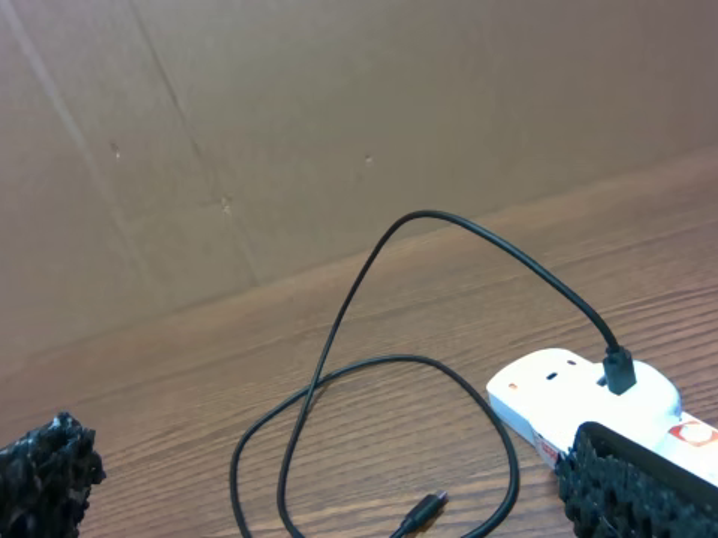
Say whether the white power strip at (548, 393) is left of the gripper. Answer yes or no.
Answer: No.
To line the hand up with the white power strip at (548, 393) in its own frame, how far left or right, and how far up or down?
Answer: Right by 5 in / down by 5 in.
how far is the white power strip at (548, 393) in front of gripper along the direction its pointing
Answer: 6 in.
